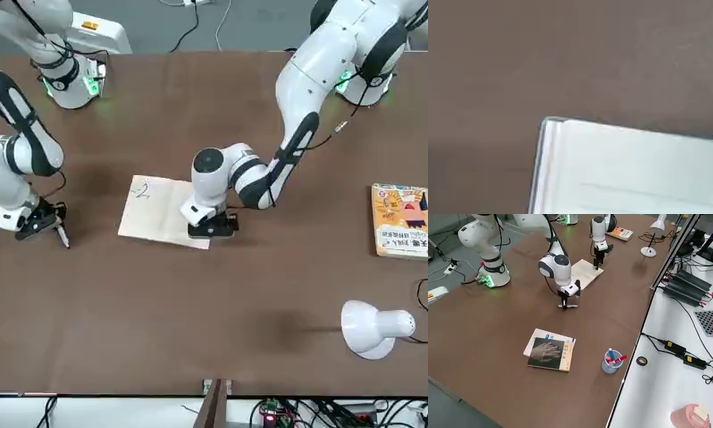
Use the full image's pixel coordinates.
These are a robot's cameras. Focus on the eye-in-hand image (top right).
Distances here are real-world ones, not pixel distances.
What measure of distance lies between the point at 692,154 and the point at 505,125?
0.069m

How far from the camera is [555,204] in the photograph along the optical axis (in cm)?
14.7

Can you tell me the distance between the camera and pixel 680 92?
15.6 cm

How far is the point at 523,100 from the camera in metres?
0.151

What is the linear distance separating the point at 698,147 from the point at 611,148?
30 mm

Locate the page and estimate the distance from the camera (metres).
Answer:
[706,182], 0.148 metres

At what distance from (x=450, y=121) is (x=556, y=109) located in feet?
0.135

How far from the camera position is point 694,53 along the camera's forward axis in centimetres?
15.7

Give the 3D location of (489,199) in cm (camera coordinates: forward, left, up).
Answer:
(14.9, 3.1, -3.5)

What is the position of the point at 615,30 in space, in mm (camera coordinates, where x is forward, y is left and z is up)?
(155, -17, 29)

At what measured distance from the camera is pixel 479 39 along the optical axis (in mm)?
151

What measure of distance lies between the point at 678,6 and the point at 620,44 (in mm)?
27

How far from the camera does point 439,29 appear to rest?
15.0cm

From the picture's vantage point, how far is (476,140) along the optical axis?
149 millimetres

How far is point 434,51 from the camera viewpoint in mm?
149
